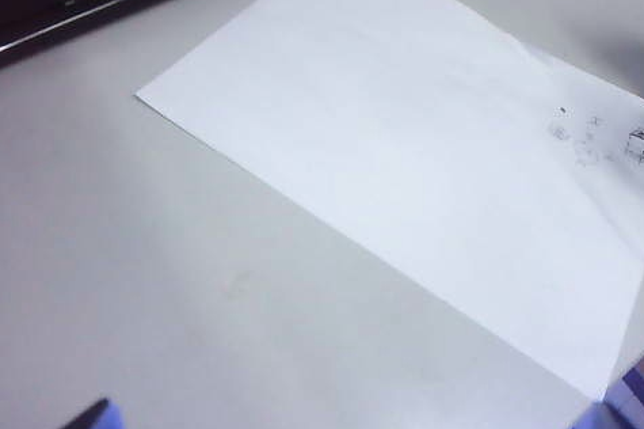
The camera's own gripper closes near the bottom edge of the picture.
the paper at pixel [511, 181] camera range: 0.38 meters.
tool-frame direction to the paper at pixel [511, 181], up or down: Down.
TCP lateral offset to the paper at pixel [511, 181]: 0.07 meters to the right.
